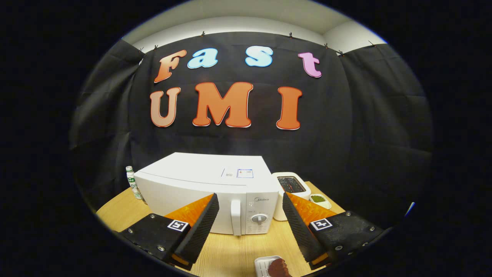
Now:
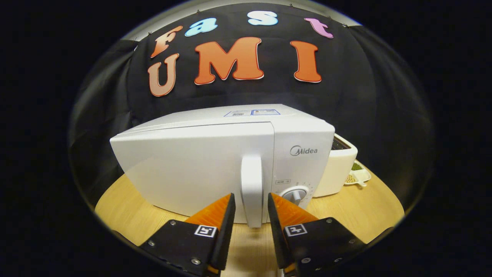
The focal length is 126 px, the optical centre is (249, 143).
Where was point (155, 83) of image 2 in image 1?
[156, 113]
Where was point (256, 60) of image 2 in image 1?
[246, 109]
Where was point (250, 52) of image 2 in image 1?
[242, 100]
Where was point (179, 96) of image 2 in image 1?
[177, 130]
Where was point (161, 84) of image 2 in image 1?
[162, 115]
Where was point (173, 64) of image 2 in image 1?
[175, 99]
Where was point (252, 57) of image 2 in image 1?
[243, 105]
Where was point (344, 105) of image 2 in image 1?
[319, 147]
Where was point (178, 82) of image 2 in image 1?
[178, 118]
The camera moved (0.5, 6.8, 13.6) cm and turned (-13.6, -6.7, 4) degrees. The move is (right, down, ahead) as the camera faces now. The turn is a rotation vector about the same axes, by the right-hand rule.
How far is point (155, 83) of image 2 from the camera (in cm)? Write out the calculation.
Match in image 1: (156, 113)
Lens distortion: too large to triangulate
Estimated depth ≈ 51.1 cm
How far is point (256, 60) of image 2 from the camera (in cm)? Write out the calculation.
Match in image 1: (246, 109)
Lens distortion: too large to triangulate
Estimated depth ≈ 45.0 cm
